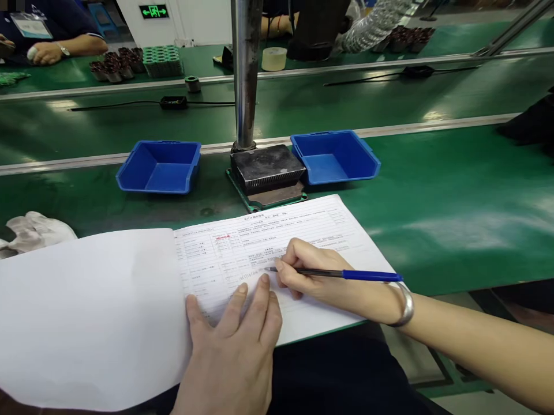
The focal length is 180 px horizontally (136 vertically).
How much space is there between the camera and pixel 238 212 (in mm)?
307

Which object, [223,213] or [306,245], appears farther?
[223,213]

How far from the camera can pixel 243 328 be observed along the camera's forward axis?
0.608ft

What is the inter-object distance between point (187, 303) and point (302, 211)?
236 millimetres

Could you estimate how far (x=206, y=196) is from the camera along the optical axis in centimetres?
31.4

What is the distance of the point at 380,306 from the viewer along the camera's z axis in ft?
0.703

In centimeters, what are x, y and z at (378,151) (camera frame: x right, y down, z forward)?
(20.7, -15.7, 43.3)

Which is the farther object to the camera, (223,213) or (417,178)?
(417,178)

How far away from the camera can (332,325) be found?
0.241m

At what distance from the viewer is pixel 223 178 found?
0.341m

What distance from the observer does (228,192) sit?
1.070 feet

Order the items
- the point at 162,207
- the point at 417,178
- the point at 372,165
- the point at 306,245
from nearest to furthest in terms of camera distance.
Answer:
1. the point at 306,245
2. the point at 162,207
3. the point at 372,165
4. the point at 417,178

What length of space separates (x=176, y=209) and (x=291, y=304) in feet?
0.832

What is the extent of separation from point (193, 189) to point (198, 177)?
0.039 metres

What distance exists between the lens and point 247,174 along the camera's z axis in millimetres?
248

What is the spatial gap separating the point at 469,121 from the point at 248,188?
625 mm

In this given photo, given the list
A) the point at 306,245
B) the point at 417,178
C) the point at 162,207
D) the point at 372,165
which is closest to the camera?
the point at 306,245

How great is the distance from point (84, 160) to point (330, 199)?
516 mm

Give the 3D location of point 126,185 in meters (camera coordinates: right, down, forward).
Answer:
(-0.251, -0.050, 0.251)

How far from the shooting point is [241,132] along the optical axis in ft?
0.978

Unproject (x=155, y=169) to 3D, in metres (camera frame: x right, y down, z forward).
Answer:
(-0.250, -0.104, 0.324)

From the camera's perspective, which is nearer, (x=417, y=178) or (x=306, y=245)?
(x=306, y=245)

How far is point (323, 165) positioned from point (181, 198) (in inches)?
11.63
